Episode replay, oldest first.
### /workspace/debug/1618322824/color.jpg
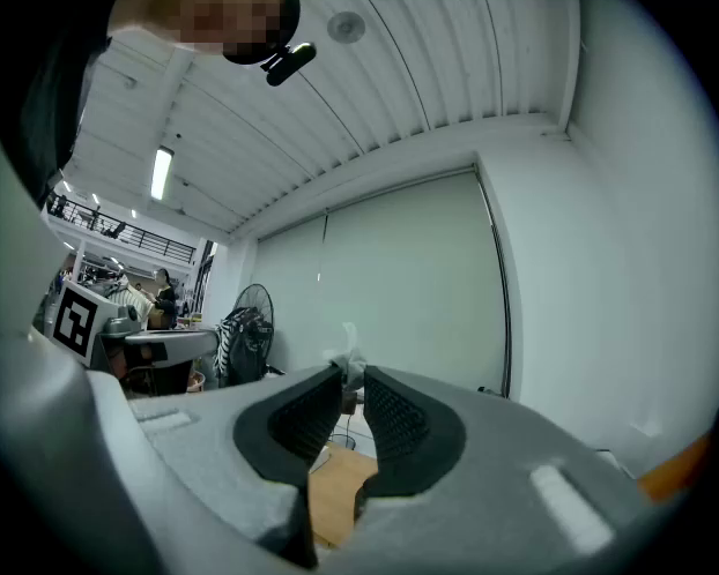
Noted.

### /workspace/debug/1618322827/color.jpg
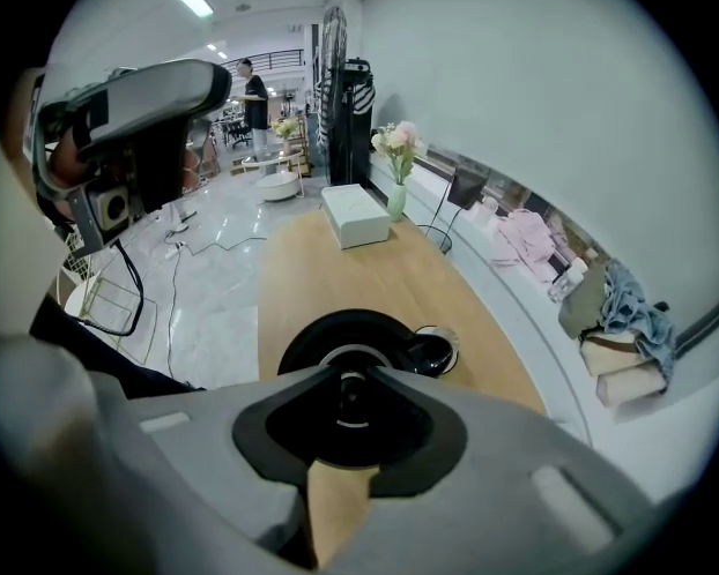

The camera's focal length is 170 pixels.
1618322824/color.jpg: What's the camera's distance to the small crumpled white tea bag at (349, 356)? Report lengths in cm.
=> 11 cm from the camera.
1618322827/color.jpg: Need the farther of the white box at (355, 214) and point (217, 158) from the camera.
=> Point (217, 158).
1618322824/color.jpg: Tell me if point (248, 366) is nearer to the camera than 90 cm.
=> no
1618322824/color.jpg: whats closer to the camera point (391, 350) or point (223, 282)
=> Going with point (391, 350).
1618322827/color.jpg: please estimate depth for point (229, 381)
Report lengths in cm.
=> Looks like 61 cm.
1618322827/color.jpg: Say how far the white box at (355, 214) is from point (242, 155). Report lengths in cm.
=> About 404 cm, straight-line.
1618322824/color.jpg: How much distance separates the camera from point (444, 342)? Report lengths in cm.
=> Estimated at 120 cm.
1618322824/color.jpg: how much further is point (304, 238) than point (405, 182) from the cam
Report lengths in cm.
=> Around 63 cm deeper.
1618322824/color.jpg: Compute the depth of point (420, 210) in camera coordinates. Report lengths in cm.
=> Looks like 147 cm.
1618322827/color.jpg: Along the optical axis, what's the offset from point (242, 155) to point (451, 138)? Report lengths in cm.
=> -177 cm, approximately.
